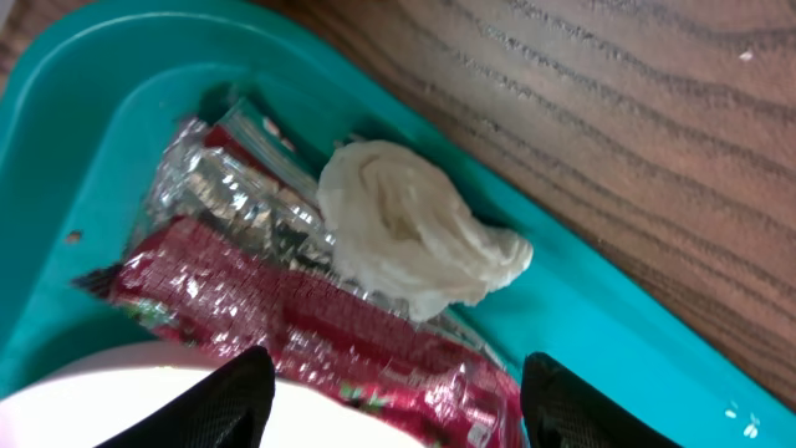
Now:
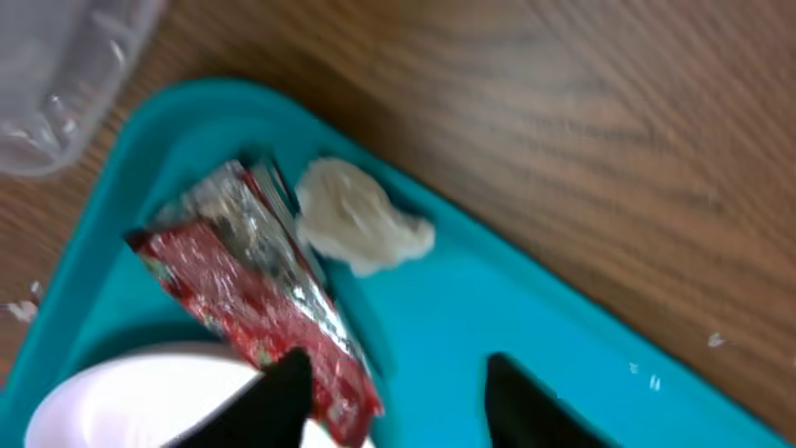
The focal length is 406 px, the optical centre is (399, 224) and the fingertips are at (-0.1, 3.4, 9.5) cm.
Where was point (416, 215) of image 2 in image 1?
[504, 231]
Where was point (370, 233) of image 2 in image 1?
[447, 258]
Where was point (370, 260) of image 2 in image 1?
[444, 295]
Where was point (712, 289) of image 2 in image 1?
out of view
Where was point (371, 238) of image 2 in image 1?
[449, 265]
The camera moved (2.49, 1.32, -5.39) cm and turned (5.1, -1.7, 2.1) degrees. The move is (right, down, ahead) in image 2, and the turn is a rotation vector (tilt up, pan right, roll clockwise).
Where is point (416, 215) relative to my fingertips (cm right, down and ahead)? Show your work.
In image 1: (504, 231)
Lens distortion: small
Without the rotation = (504, 231) rotated by (-5.1, 1.7, -2.1) degrees = (518, 263)
Shift in x = 518 − 416 = 102 px
Pixels from centre = 518 − 399 = 119 px
Depth = (focal length × move right − pixels from centre × move ahead) / shift = (406 × 2.49 − 119 × (-5.39)) / 102 = (1010.94 − (-641.41)) / 102 = 1652.35 / 102 = 16.2 cm
Right of the camera = (x − centre x) × depth / focal length = (416 − 399) × 16.2 / 406 = 0.7 cm
Down from the camera = (y − centre y) × depth / focal length = (215 − 224) × 16.2 / 406 = -0.4 cm
Offset = (right, down, depth) − fingertips = (0.7, -0.4, 16.2) − (-0.1, 3.4, 9.5) = (0.8, -3.8, 6.7) cm
Would closing now pinch that exact spot? no
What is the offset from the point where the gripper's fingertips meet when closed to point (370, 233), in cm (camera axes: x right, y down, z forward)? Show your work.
In image 1: (447, 258)
Lens distortion: small
Without the rotation = (447, 258) rotated by (-5.1, 1.7, -2.1) degrees = (462, 293)
Shift in x = 462 − 370 = 92 px
Pixels from centre = 462 − 399 = 63 px
Depth = (focal length × move right − pixels from centre × move ahead) / shift = (406 × 2.49 − 63 × (-5.39)) / 92 = (1010.94 − (-339.57)) / 92 = 1350.51 / 92 = 14.7 cm
Right of the camera = (x − centre x) × depth / focal length = (370 − 399) × 14.7 / 406 = -1.0 cm
Down from the camera = (y − centre y) × depth / focal length = (233 − 224) × 14.7 / 406 = 0.3 cm
Offset = (right, down, depth) − fingertips = (-1.0, 0.3, 14.7) − (-0.1, 3.4, 9.5) = (-0.9, -3.1, 5.2) cm
Would closing now pinch that exact spot? no
